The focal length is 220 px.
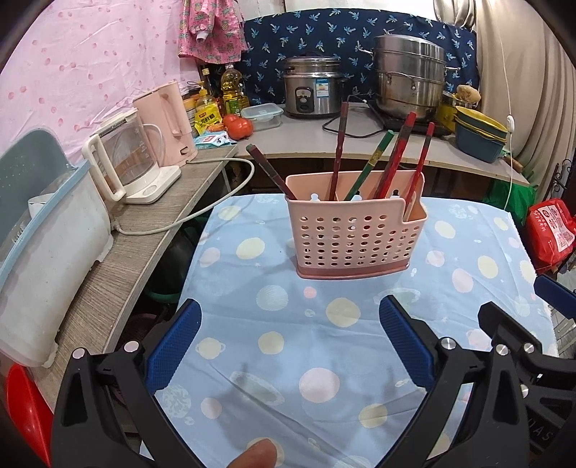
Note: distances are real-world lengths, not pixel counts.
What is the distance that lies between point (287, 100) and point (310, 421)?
3.126 ft

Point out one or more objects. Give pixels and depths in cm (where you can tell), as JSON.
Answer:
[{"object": "pink perforated utensil holder", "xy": [355, 233], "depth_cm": 26.2}, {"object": "glass kettle", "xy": [124, 158]}]

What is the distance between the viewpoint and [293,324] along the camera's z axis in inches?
11.14

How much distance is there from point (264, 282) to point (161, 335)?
0.883 ft

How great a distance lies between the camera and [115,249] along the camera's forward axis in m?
0.34

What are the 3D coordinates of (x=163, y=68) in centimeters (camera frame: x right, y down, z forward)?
(-54.2, -71.8, 64.6)

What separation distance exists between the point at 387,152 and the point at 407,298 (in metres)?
0.43

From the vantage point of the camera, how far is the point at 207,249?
0.41m

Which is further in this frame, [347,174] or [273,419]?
[347,174]

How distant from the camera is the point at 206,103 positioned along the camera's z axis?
69.5 centimetres

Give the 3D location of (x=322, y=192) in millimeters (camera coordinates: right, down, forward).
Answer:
(45, -56, 294)

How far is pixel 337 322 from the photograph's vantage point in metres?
0.28

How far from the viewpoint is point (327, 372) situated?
22.9 cm

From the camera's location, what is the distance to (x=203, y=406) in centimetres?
20.3

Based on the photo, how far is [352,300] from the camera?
0.30 meters

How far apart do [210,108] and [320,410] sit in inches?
35.10

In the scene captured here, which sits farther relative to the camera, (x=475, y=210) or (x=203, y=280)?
(x=475, y=210)
